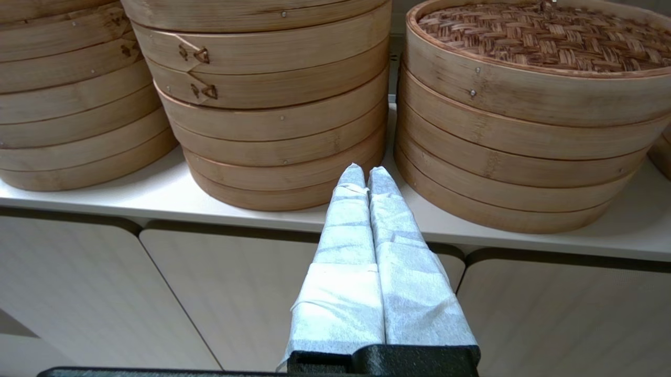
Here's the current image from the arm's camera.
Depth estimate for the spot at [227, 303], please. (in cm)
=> Approximately 52.7 cm.
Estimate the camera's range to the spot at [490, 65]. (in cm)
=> Looks like 26.1 cm.
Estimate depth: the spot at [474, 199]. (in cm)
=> Depth: 34.0 cm.
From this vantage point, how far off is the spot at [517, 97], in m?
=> Somewhere near 0.262 m.
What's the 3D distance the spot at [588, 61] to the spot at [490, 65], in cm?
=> Estimated: 8.1 cm.
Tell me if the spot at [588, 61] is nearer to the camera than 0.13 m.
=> no
